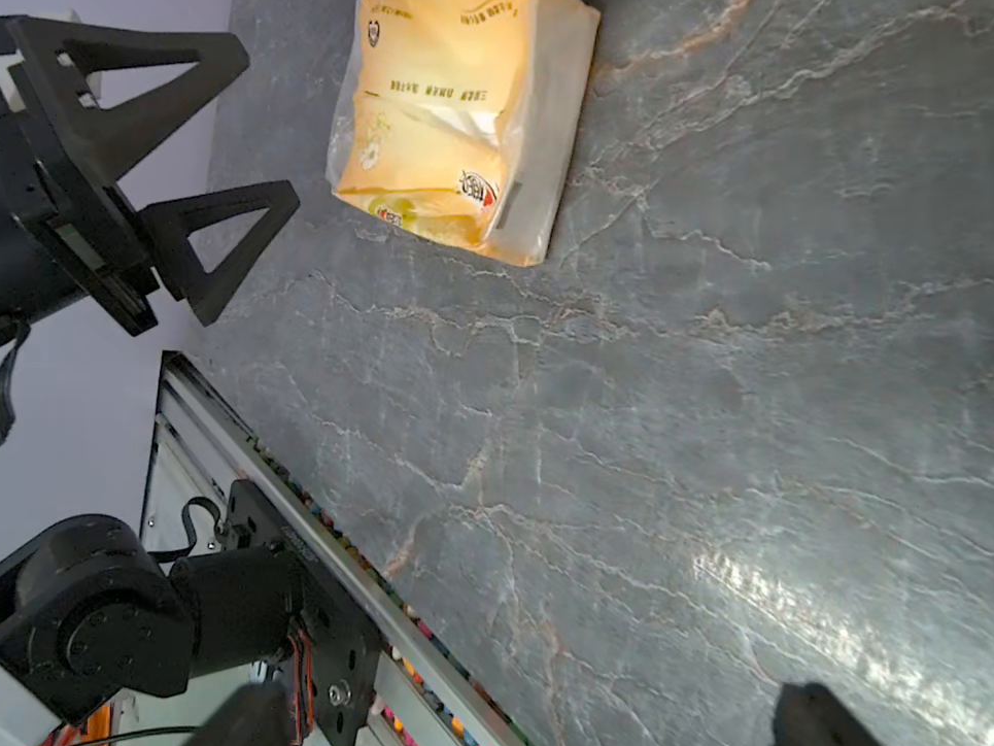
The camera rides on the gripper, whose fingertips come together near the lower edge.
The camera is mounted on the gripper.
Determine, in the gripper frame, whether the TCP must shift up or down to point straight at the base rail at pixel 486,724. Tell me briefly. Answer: Go down.
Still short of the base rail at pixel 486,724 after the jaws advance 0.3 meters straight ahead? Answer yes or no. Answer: No
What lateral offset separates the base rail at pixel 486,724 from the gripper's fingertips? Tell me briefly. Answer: Around 0.016 meters left.
